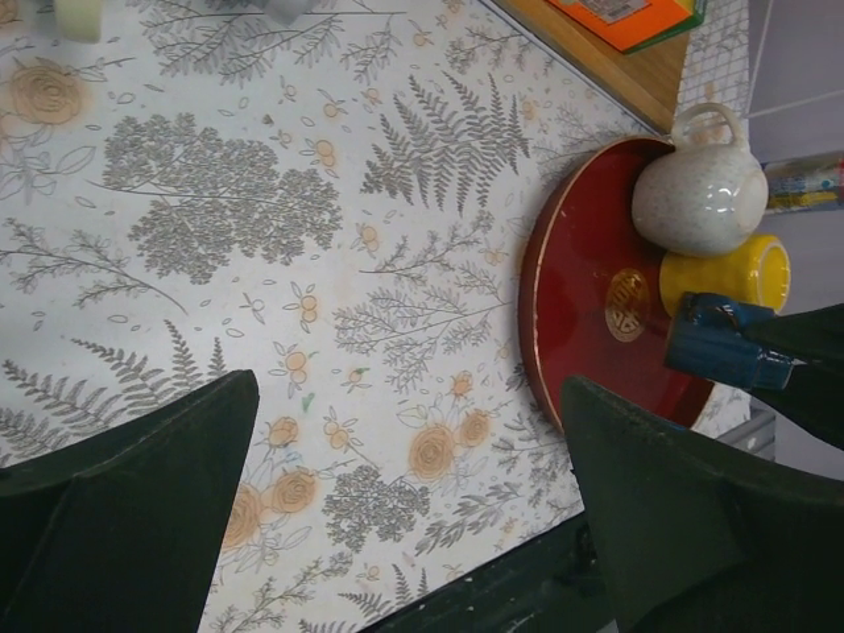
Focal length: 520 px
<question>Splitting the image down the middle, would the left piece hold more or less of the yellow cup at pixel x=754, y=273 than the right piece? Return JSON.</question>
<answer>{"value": "less"}</answer>
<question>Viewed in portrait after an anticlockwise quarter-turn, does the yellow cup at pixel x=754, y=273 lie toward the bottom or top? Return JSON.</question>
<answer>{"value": "top"}</answer>
